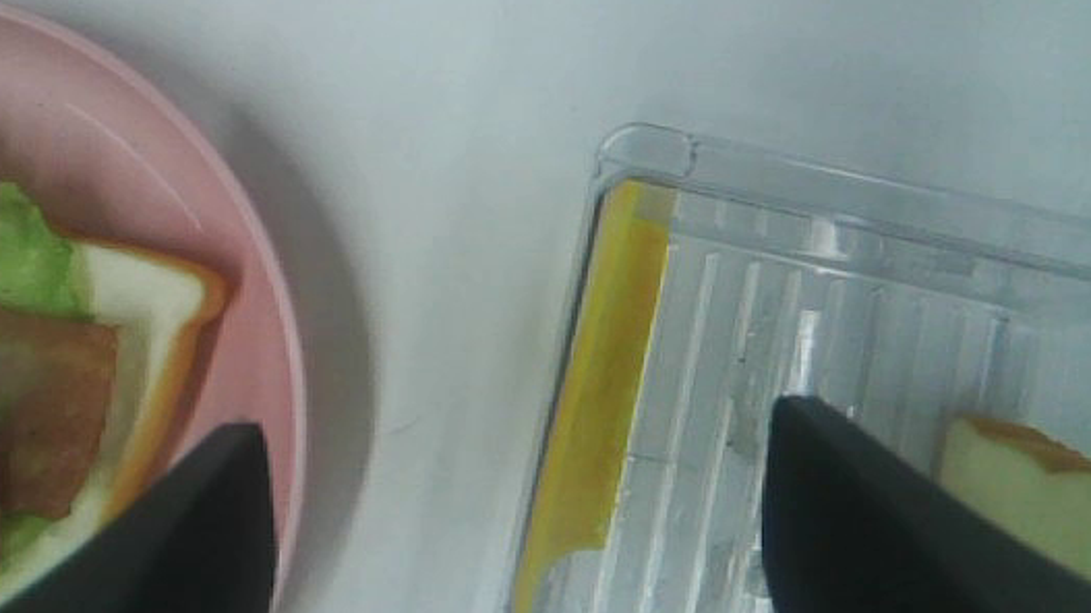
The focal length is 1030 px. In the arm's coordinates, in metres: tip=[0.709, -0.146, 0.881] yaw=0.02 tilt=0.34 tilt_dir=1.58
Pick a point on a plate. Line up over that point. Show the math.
Plate: at (32, 106)
Where the gripper would land: (482, 322)
Offset right in the image ≈ -0.113 m
Offset up in the image ≈ 0.054 m
Image right, in the arm's axes = (cos(yaw), sin(yaw)) = (cos(0.02), sin(0.02)) = (1.000, 0.020)
Image up, in the arm's axes = (-sin(yaw), cos(yaw)) = (-0.020, 1.000)
Move = offset right × image right + offset up × image up = -0.113 × (1.000, 0.020) + 0.054 × (-0.020, 1.000) = (-0.114, 0.052) m
Target = tip + move = (0.709, -0.146) + (-0.114, 0.052) = (0.595, -0.094) m
Length of the move = √((-0.114)² + 0.052²) = 0.125 m
Lined up already (within 0.02 m)? 0.125 ≥ 0.02, so no
